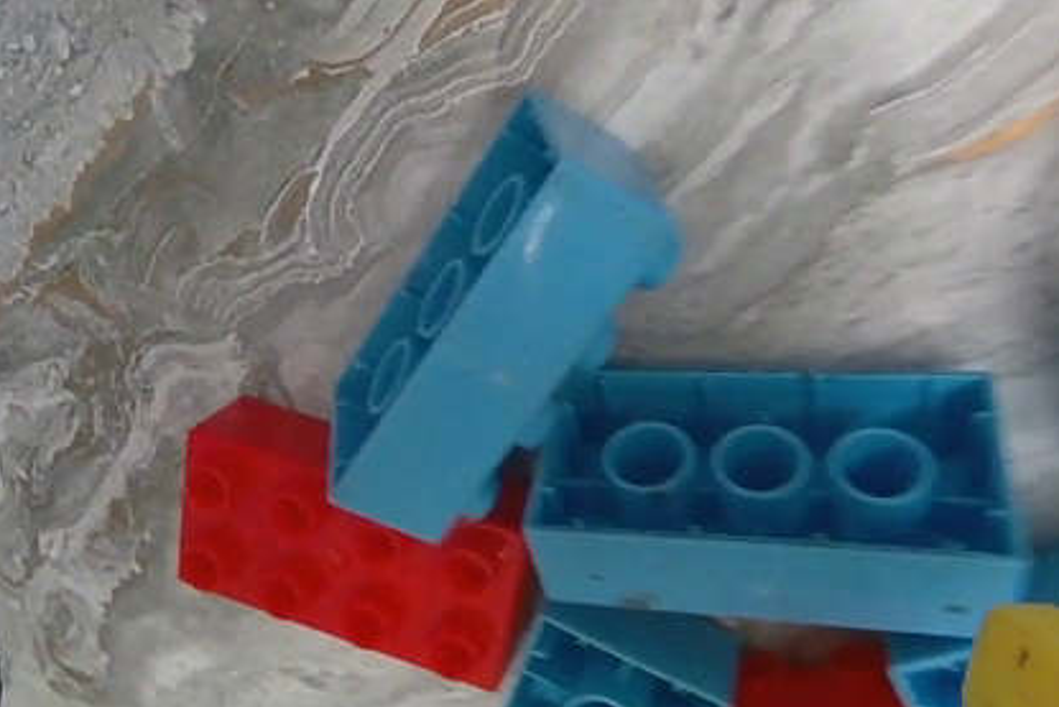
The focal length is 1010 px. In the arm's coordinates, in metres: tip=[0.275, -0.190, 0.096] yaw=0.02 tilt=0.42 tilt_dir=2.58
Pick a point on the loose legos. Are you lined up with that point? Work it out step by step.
Loose legos: at (759, 486)
Where the gripper would land: (616, 427)
Offset right in the image ≈ 0.021 m
Offset up in the image ≈ -0.007 m
Image right, in the arm's axes = (cos(yaw), sin(yaw)) = (cos(0.02), sin(0.02)) = (1.000, 0.020)
Image up, in the arm's axes = (-sin(yaw), cos(yaw)) = (-0.020, 1.000)
Move = offset right · image right + offset up · image up = 0.021 · (1.000, 0.020) + (-0.007) · (-0.020, 1.000) = (0.021, -0.007) m
Target = tip + move = (0.275, -0.190) + (0.021, -0.007) = (0.296, -0.197) m
Distance to move = √(0.021² + (-0.007)²) = 0.022 m
Lined up (within 0.02 m)? 0.022 ≥ 0.02, so no
